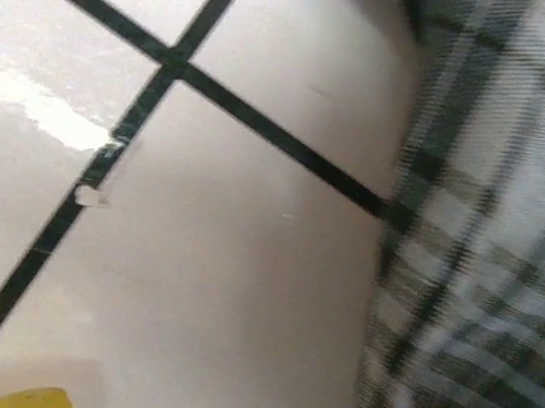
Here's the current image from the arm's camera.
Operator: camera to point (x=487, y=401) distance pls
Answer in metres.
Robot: 0.121 metres
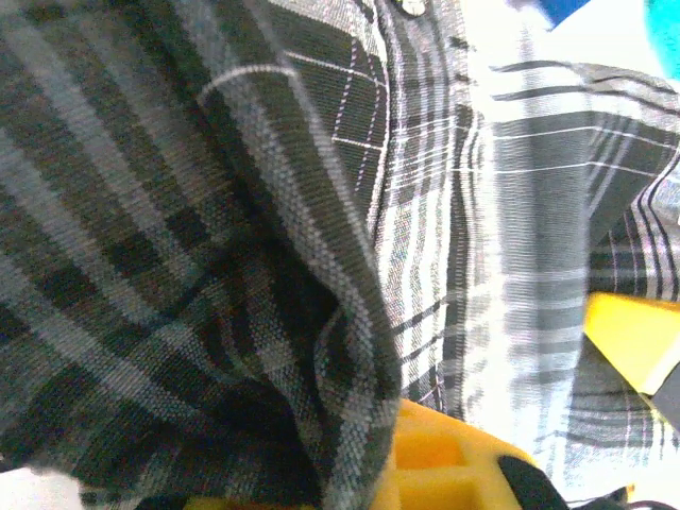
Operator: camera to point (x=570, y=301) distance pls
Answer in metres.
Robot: 0.142 metres
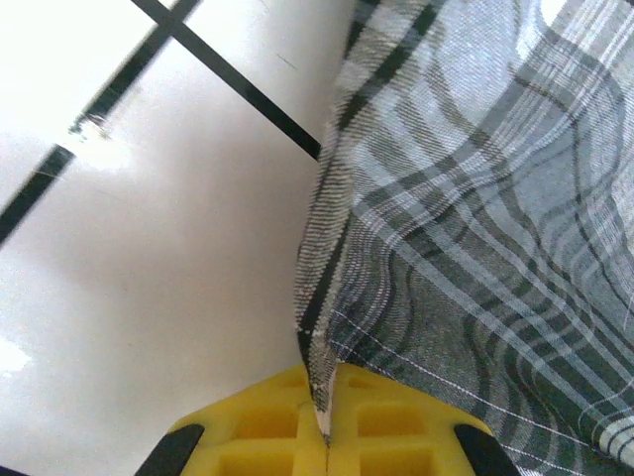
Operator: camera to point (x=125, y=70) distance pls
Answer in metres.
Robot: 0.083 metres
